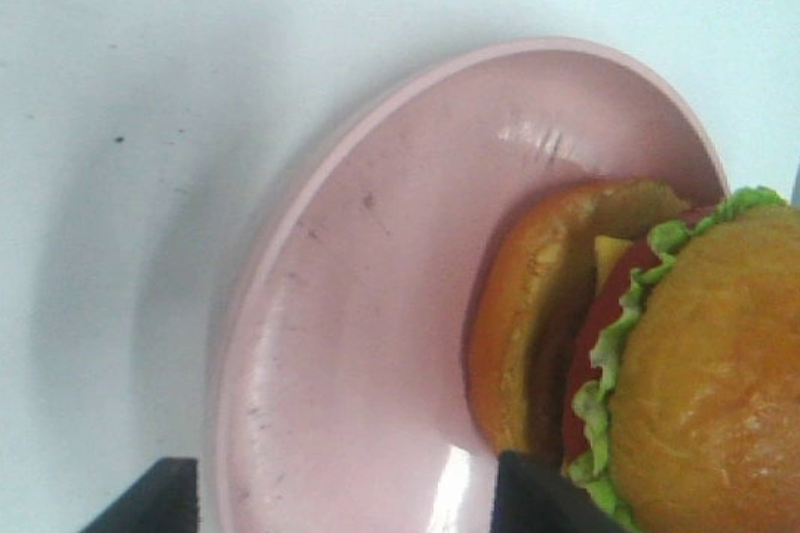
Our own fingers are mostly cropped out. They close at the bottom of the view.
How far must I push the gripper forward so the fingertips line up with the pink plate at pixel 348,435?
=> Along the gripper's pointing direction, the pink plate at pixel 348,435 lies ahead of the fingertips by 9.1cm.
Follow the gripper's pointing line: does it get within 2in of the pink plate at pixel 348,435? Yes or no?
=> yes
